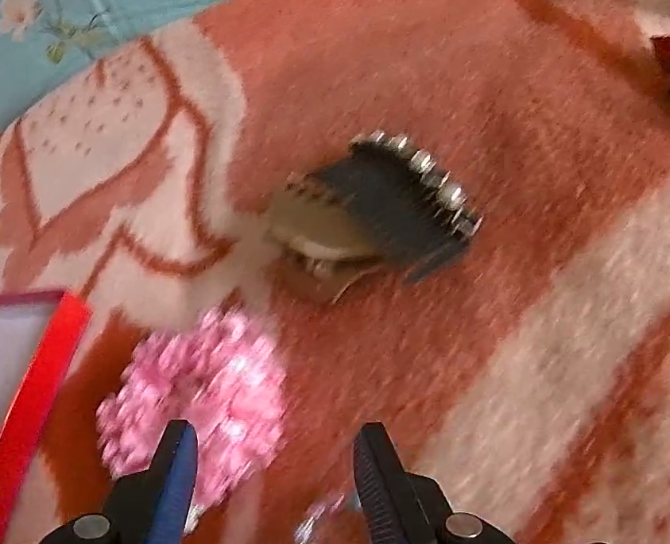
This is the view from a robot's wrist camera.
Checking: how far is the spot at (660,86) from my camera right now?
209mm.
So how far away from us is the spot at (439,294) in this picture?
207mm.
What's the distance from my viewpoint to the spot at (160,532)?
75mm.
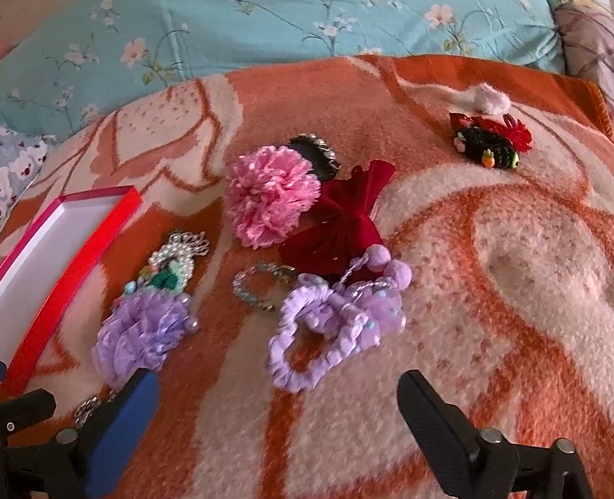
Checking: how far is the spot at (440,323) from my camera right now?
158mm.
So how far away from us is the spot at (257,389) in this picture?
149mm.
What's the distance from my viewpoint to the spot at (383,313)?
150mm.
